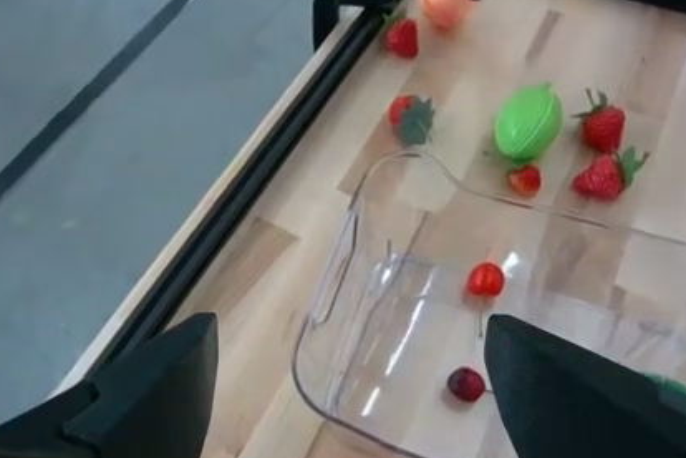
the bright green toy fruit seen at (529, 113) grip opening - 2.4 inches
the bright green toy fruit seen at (529, 113) z distance from camera - 16.6 inches
the cherry seen at (468, 387) distance to camera - 13.5 inches
